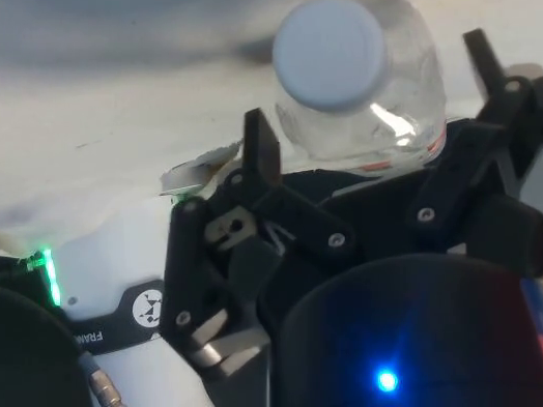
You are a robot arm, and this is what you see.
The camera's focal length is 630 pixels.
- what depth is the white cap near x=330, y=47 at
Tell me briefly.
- It's roughly 0.171 m from the lens.
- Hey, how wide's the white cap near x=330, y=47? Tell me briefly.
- It measures about 0.031 m.
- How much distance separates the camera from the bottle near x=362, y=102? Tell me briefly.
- Somewhere near 0.176 m.
